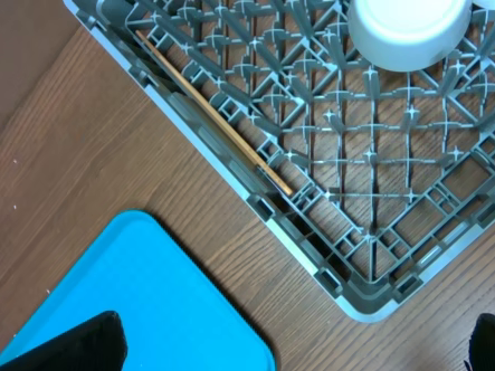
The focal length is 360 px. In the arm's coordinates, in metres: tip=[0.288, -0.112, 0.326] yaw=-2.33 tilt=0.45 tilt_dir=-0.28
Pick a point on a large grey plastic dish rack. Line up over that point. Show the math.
Large grey plastic dish rack: pixel (303, 46)
Going straight down, the gripper lands at: (360, 222)
Error right in the picture: about -0.068 m
Error up in the picture: about 0.202 m
Picture right, in the arm's axes = (cos(yaw), sin(yaw)) = (cos(-2.33), sin(-2.33)) = (-0.688, -0.725)
Picture up, in the arm's axes = (-sin(yaw), cos(yaw)) = (0.725, -0.688)
Move = error right * picture right + error up * picture up = -0.068 * (-0.688, -0.725) + 0.202 * (0.725, -0.688) = (0.193, -0.090) m
Goal = tip + move = (0.288, -0.112) + (0.193, -0.090) = (0.481, -0.202) m
Distance to move = sqrt(0.193^2 + (-0.090)^2) = 0.213 m
Lined up already (within 0.02 m)? 0.213 >= 0.02, so no
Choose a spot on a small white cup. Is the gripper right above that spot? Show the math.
Small white cup: pixel (407, 32)
Going straight down, the gripper lands at: (360, 222)
Error right in the picture: about 0.043 m
Error up in the picture: about 0.174 m
Picture right, in the arm's axes = (cos(yaw), sin(yaw)) = (cos(-2.33), sin(-2.33)) = (-0.688, -0.725)
Picture up, in the arm's axes = (-sin(yaw), cos(yaw)) = (0.725, -0.688)
Move = error right * picture right + error up * picture up = 0.043 * (-0.688, -0.725) + 0.174 * (0.725, -0.688) = (0.097, -0.151) m
Goal = tip + move = (0.288, -0.112) + (0.097, -0.151) = (0.385, -0.263) m
Distance to move = sqrt(0.097^2 + (-0.151)^2) = 0.179 m
Lined up (within 0.02 m)? 0.179 >= 0.02, so no
